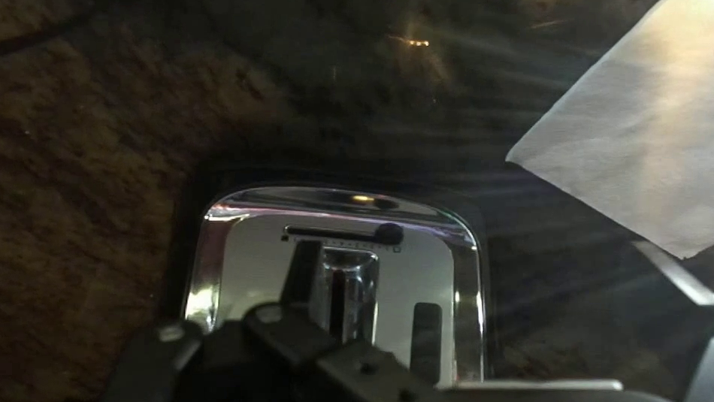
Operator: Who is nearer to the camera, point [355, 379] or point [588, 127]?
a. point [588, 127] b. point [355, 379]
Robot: b.
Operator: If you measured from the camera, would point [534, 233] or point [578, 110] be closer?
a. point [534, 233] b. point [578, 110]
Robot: b.
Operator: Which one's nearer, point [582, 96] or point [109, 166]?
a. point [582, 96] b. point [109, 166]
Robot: a.
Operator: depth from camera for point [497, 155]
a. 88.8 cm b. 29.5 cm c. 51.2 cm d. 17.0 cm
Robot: b.
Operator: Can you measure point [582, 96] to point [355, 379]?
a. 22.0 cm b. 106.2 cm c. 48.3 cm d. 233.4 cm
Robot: a.
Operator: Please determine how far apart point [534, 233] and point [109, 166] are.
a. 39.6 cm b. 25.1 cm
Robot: b.
